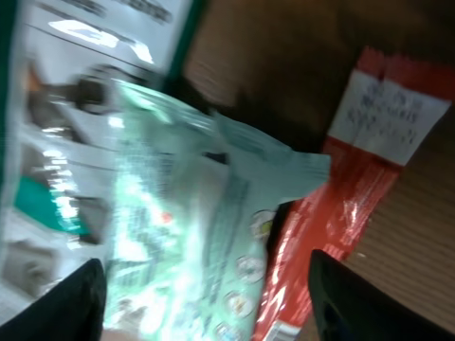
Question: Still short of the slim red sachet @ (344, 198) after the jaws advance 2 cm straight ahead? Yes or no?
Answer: yes

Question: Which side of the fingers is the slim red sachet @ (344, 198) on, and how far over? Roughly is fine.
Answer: Looks like 6 cm right.

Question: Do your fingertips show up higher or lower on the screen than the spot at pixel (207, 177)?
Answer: In the photo, the fingertips appear lower than the spot at pixel (207, 177).

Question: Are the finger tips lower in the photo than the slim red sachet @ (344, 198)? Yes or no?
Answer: Yes.

